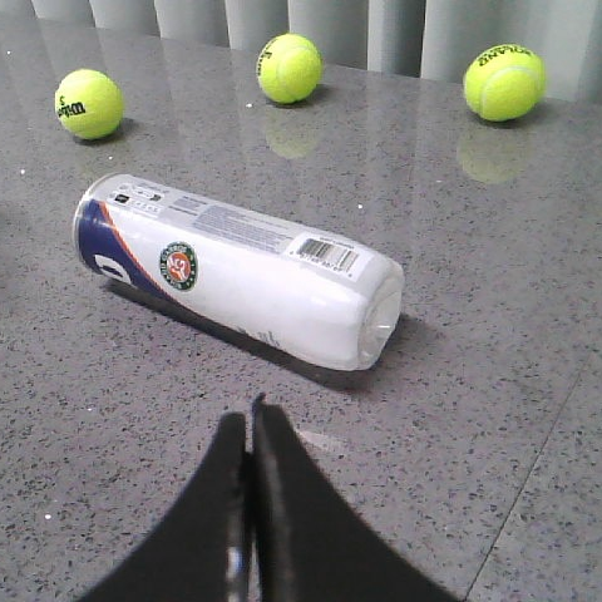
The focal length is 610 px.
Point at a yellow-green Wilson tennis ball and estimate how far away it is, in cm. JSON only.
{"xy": [289, 62], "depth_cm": 58.6}
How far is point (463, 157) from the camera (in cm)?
49.9
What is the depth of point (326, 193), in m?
0.483
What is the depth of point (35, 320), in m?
0.406
